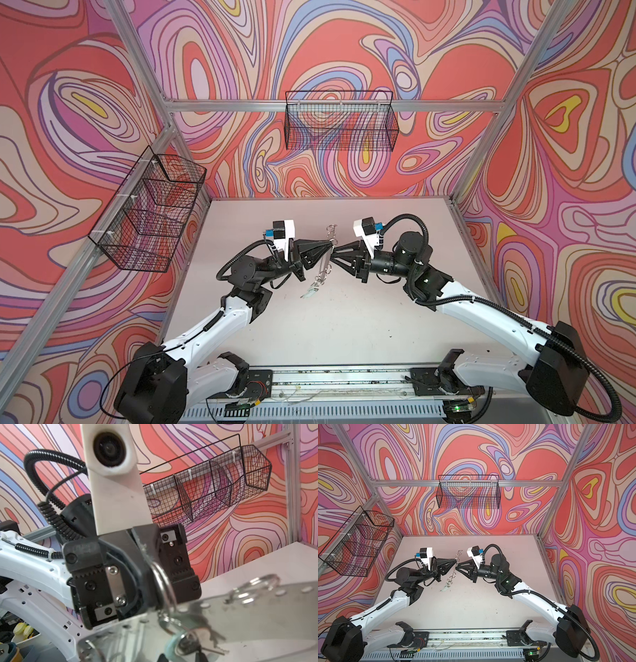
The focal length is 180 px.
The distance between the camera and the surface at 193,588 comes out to six inches.
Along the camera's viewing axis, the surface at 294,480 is twenty-five inches out.
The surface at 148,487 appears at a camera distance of twenty-four inches.
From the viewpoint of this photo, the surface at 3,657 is twenty-five inches away.
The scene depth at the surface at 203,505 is twenty-five inches.
